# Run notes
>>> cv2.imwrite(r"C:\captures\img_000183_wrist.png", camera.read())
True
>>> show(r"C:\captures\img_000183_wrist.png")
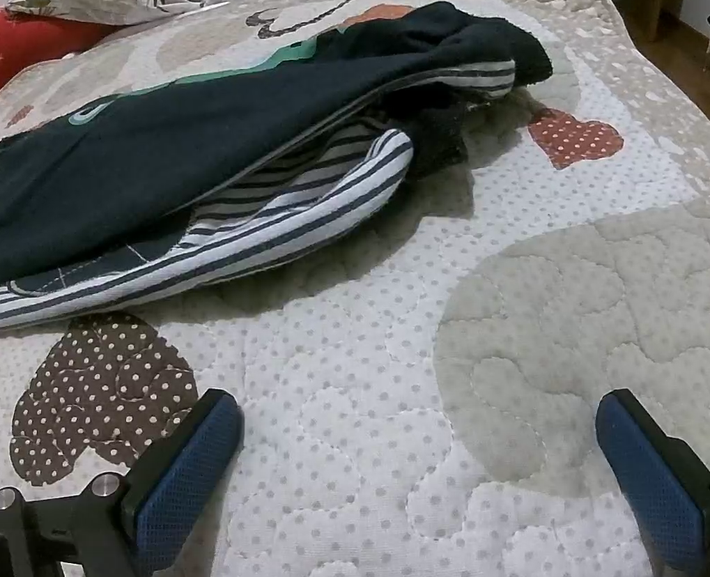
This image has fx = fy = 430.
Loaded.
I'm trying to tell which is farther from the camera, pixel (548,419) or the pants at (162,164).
The pants at (162,164)
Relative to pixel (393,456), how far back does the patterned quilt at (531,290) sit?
About 2.3 cm
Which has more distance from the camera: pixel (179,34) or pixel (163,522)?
Pixel (179,34)
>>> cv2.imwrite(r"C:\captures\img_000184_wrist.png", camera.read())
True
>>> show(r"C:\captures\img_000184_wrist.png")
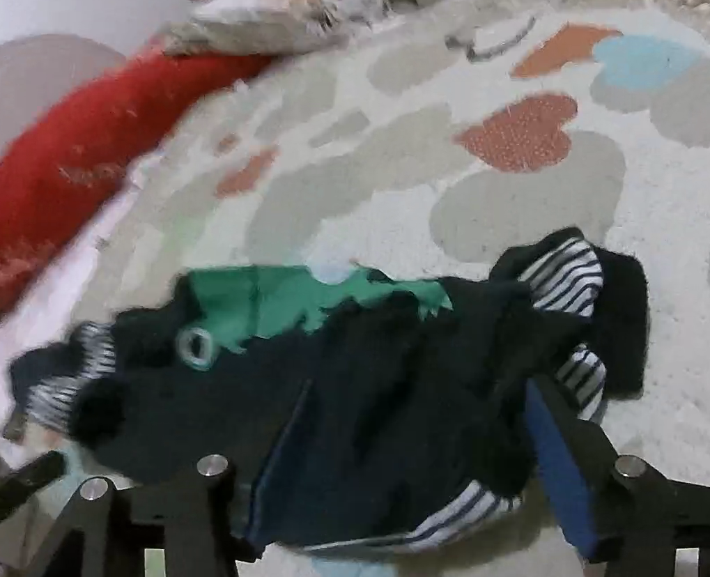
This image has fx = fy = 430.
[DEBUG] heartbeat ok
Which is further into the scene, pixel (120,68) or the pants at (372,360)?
Pixel (120,68)
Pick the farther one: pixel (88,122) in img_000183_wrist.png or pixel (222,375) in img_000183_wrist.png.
Pixel (88,122) in img_000183_wrist.png
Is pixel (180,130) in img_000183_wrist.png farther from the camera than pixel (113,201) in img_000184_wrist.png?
No
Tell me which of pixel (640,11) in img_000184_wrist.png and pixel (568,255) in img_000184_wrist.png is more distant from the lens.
Pixel (640,11) in img_000184_wrist.png
